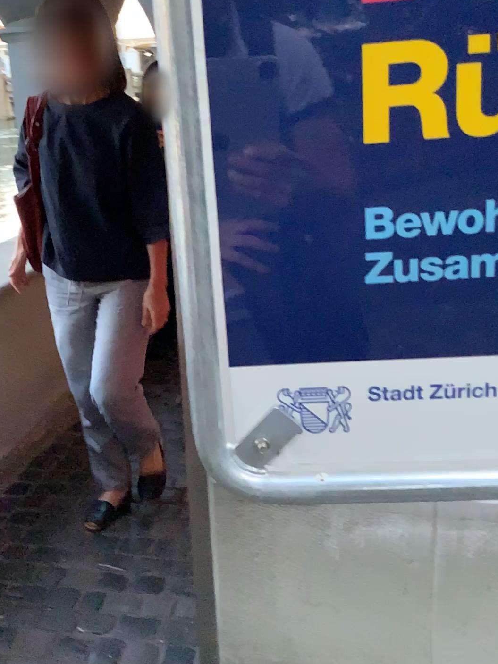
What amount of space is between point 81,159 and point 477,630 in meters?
1.51

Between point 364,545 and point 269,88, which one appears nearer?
point 269,88

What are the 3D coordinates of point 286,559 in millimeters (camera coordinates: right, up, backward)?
(65, -392, -1343)

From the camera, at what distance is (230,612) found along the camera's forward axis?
1.41 meters

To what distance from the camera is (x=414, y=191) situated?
0.56m

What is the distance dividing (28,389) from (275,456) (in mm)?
2357

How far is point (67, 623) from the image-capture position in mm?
2039

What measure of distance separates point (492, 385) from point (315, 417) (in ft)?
0.47

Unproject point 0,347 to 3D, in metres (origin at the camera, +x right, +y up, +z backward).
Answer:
(-0.87, -0.05, -2.62)

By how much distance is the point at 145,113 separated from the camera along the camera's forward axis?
204 cm

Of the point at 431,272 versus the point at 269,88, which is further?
the point at 431,272

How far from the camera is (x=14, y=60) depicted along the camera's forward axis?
11.0ft

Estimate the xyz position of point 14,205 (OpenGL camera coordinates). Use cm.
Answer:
(-74, 40, -234)

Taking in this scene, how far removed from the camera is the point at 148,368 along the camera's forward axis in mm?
2298

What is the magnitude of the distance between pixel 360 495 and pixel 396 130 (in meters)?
0.31

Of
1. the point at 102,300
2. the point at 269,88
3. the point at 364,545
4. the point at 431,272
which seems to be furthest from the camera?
the point at 102,300

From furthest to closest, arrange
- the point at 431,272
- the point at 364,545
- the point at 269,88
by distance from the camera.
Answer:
the point at 364,545 → the point at 431,272 → the point at 269,88

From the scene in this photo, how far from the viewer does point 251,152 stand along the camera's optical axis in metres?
0.56

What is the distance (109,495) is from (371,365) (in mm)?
1979

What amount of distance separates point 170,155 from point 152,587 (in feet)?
4.83

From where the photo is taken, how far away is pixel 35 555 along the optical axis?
91.7 inches

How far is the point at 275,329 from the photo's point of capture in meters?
0.61
